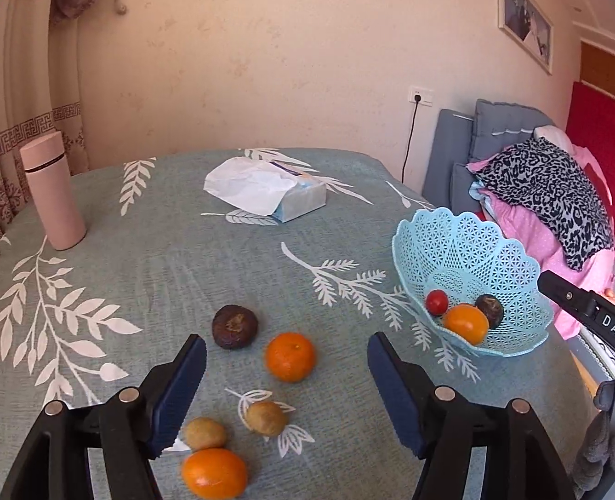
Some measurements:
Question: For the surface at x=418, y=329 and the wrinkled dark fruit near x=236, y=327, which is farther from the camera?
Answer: the surface at x=418, y=329

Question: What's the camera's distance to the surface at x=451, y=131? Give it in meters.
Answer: 1.348 meters

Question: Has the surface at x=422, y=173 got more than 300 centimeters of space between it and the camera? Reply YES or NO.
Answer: NO

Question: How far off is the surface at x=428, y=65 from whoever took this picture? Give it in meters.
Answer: 1.156 meters

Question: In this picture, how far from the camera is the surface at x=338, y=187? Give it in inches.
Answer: 19.8 inches

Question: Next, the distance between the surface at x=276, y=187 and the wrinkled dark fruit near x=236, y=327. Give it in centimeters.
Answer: 20.3 centimeters

